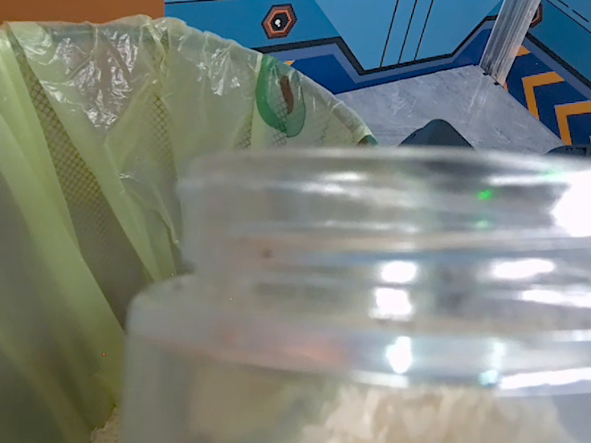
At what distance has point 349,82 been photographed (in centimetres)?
80.7

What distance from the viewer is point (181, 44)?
1.030 ft

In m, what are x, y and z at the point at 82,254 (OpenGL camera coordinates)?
(-0.114, -0.015, -0.354)

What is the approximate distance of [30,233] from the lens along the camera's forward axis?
1.059ft

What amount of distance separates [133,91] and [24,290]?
4.31 inches

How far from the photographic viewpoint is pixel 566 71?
2.722 ft

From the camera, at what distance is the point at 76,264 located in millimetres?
345

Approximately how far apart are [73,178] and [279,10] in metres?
0.407

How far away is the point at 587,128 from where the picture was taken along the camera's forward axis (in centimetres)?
82.4

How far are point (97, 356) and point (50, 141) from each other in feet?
0.422

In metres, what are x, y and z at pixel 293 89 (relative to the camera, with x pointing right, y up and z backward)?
(0.001, 0.071, -0.311)

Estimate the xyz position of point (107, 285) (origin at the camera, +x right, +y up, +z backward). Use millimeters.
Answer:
(-106, -34, -374)

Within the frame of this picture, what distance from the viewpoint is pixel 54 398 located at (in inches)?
13.93

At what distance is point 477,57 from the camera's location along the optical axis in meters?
0.928

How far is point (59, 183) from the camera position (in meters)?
0.326
